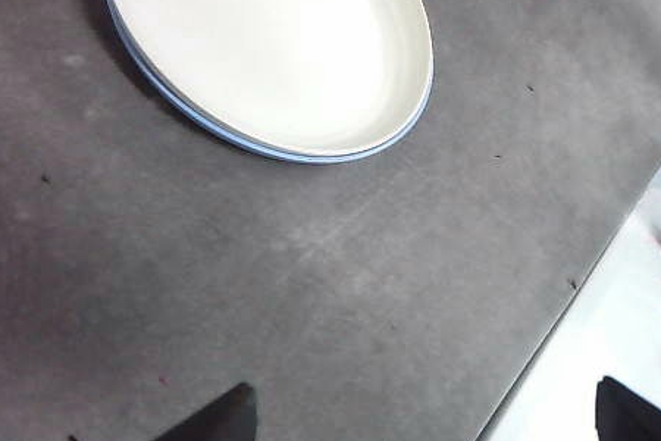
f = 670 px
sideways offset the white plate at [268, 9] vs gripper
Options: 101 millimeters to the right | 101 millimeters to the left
101 millimeters to the left

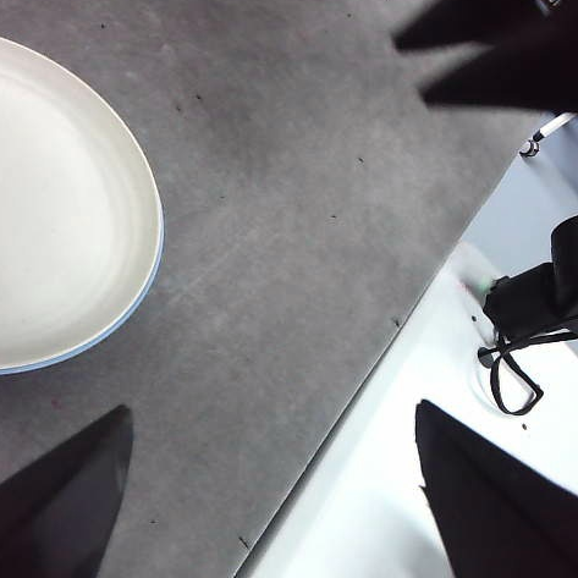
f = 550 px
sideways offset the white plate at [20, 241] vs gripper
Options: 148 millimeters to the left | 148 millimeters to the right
148 millimeters to the left

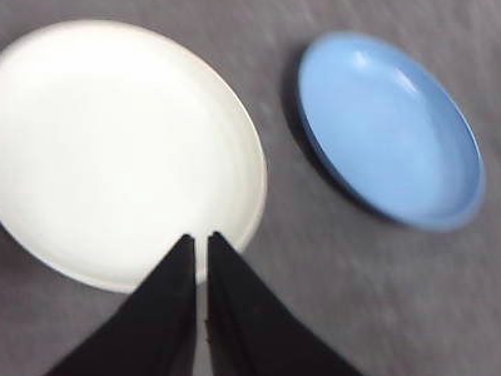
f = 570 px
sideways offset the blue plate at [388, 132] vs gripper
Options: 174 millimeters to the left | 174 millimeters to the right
174 millimeters to the right

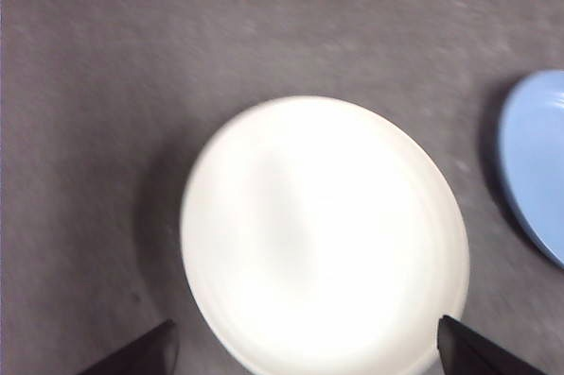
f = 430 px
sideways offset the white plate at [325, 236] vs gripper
10 millimeters to the right

